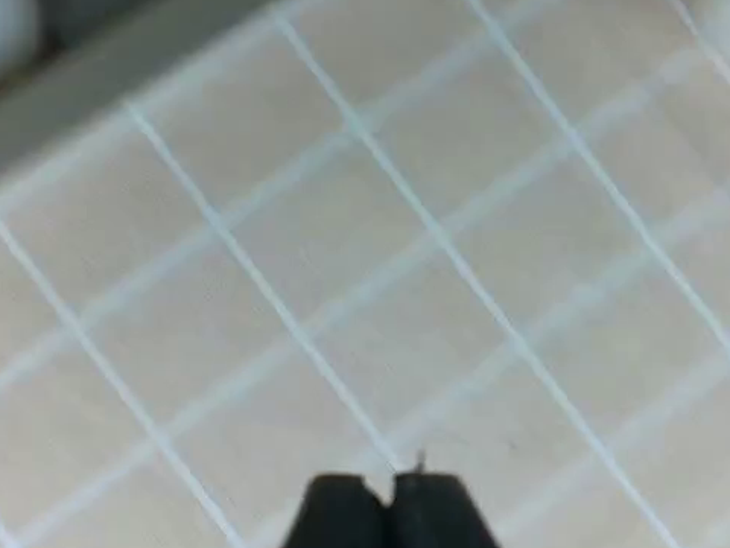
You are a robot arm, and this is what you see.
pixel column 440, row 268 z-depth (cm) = 38.1
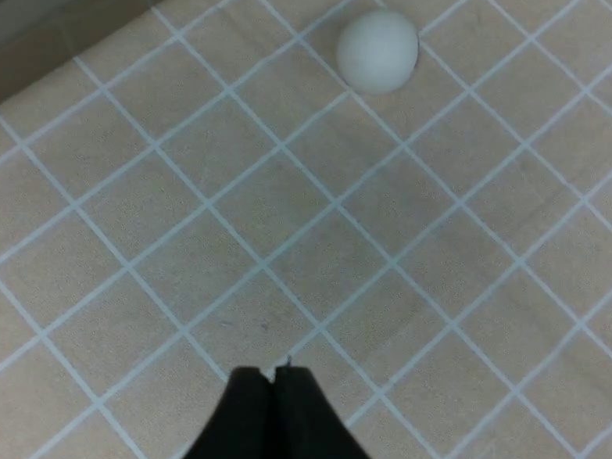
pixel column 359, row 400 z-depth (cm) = 31.5
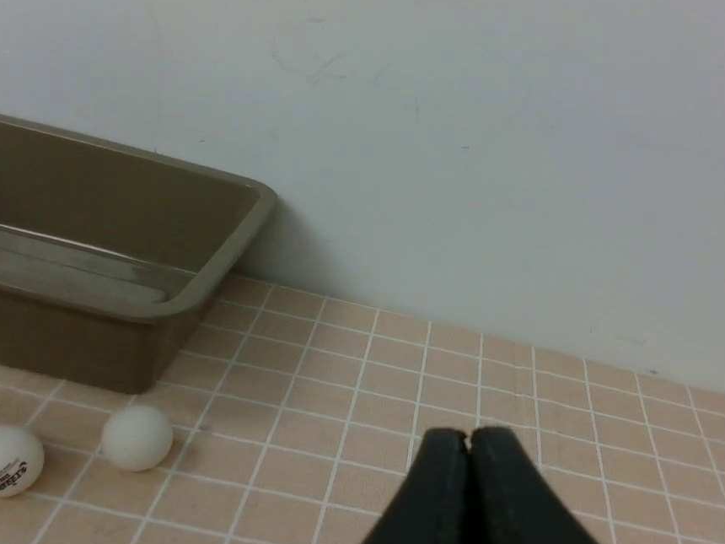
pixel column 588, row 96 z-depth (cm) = 56.7
